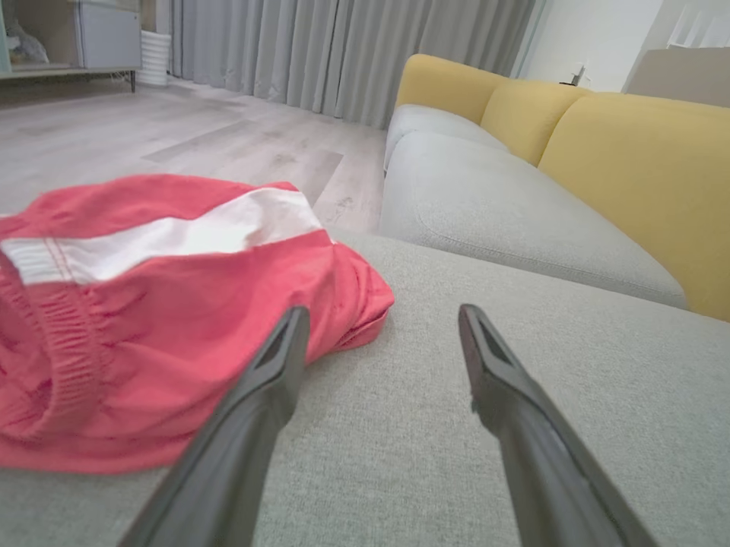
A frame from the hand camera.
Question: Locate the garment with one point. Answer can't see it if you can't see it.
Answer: (109, 320)

